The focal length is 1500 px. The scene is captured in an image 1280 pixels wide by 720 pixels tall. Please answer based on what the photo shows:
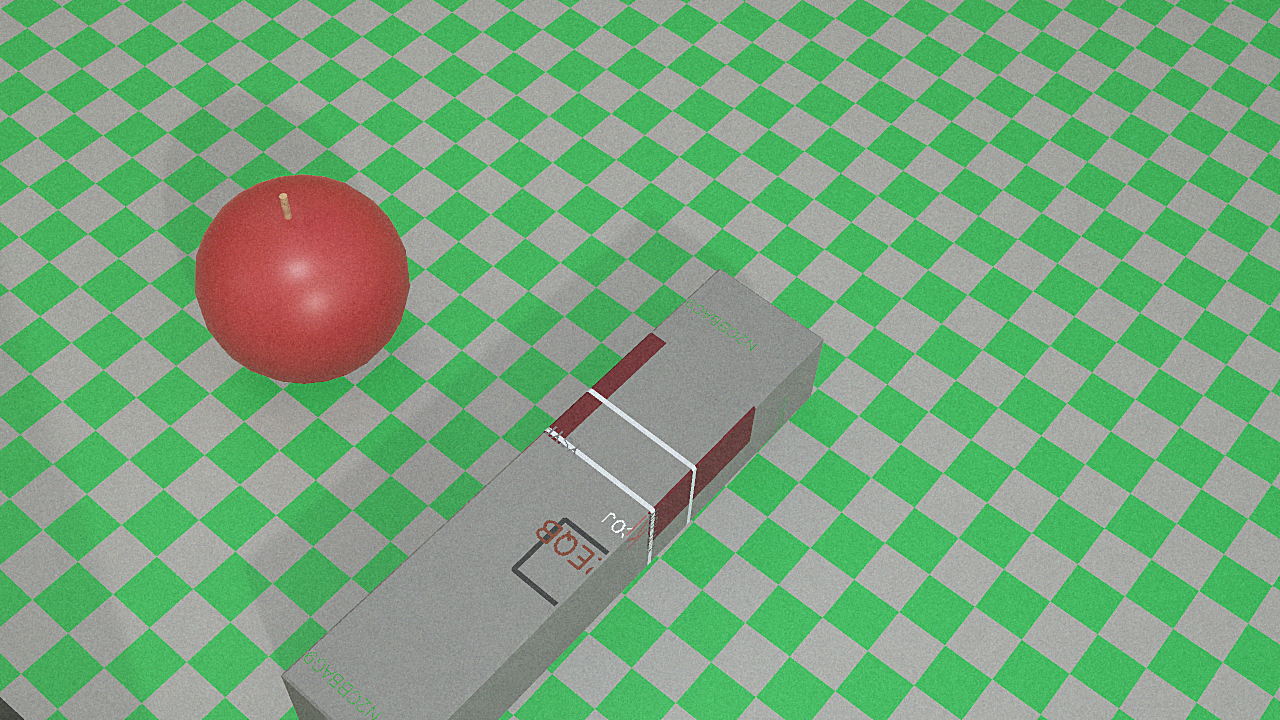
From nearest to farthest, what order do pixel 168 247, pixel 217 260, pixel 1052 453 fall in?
pixel 217 260, pixel 1052 453, pixel 168 247

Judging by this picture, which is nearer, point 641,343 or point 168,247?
point 641,343

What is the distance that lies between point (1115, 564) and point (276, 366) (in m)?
0.287

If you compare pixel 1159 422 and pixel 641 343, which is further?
pixel 1159 422

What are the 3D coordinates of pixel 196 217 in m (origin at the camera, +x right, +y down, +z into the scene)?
(-0.169, -0.054, 0.572)

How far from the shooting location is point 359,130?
600 millimetres

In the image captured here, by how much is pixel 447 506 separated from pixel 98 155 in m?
0.214

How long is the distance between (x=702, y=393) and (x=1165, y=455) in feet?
0.555

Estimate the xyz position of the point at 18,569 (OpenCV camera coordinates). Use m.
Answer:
(-0.202, 0.068, 0.486)

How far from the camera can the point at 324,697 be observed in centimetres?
42.6

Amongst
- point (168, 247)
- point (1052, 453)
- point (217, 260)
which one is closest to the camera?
point (217, 260)

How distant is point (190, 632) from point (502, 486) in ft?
0.363

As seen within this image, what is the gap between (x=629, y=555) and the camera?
18.54 inches

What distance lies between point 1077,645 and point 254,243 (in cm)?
29.5

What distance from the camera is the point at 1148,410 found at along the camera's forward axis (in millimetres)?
535

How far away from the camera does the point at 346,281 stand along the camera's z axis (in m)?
0.486

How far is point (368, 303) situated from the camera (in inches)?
19.39

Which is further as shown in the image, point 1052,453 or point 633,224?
point 633,224

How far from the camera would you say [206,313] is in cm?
49.6

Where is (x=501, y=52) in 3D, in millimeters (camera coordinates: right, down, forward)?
(-58, -129, 628)

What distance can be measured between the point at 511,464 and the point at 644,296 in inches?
4.37

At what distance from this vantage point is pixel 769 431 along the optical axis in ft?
1.695

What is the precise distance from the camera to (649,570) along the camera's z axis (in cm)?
49.3
